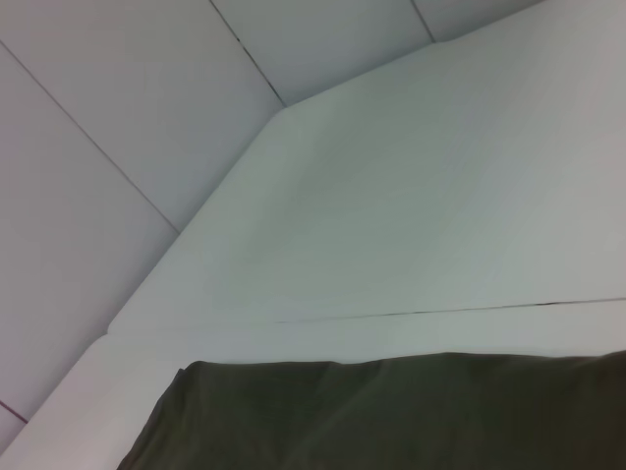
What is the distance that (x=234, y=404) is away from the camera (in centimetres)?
56.6

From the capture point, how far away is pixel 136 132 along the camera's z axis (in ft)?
3.359

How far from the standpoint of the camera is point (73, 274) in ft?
3.061

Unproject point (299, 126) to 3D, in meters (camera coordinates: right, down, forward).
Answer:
(-0.025, -0.198, 1.086)

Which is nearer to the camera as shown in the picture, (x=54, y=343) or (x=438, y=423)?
(x=438, y=423)

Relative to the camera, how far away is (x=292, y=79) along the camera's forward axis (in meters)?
1.177

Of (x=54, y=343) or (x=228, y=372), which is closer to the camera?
(x=228, y=372)

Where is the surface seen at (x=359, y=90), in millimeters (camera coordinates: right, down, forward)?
(79, -248, 1026)

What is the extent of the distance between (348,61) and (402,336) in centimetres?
70.7

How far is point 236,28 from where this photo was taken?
115.0 centimetres

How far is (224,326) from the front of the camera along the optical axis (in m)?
0.702

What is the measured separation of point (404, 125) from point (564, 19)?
23.5 cm

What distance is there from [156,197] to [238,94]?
0.913 feet

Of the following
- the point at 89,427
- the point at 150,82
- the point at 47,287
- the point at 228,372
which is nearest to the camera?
the point at 228,372

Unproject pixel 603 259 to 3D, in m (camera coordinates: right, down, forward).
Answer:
(0.209, 0.017, 0.429)

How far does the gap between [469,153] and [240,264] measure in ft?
1.101

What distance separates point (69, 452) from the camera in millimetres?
709

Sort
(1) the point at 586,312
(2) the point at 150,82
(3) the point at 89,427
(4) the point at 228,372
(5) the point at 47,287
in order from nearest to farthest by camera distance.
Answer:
(1) the point at 586,312, (4) the point at 228,372, (3) the point at 89,427, (5) the point at 47,287, (2) the point at 150,82

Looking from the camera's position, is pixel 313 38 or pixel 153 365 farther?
pixel 313 38

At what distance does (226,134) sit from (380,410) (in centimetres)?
80.9

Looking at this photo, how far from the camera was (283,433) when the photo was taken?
0.497 metres

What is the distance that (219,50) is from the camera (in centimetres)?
115.0

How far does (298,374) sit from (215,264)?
347 mm
